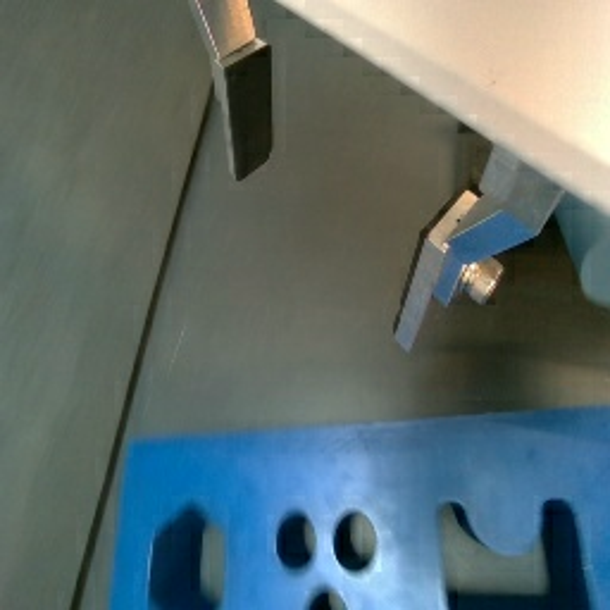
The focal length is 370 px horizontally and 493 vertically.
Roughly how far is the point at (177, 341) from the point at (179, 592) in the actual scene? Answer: 4.9 inches
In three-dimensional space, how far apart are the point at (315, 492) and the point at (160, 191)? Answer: 8.3 inches
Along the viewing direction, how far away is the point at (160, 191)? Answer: 11.4 inches
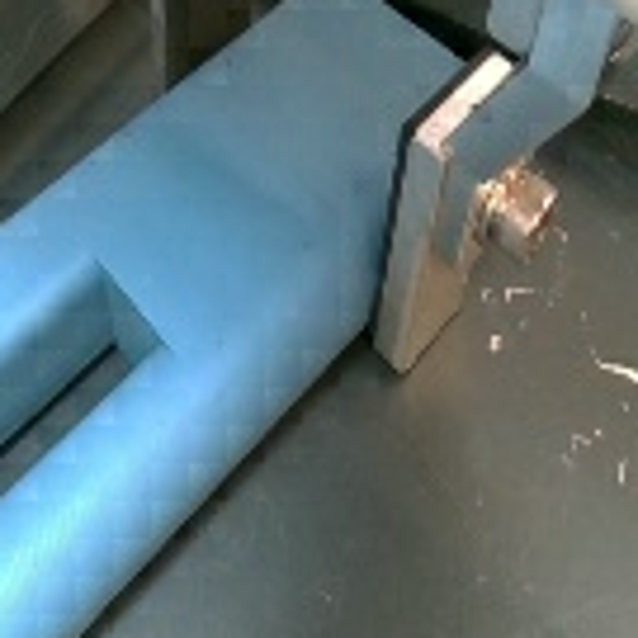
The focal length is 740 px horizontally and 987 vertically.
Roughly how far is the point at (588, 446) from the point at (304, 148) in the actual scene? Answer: 2.6 inches
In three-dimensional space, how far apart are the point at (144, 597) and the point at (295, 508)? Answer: 1.1 inches
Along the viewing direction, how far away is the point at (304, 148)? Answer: 5.9 inches
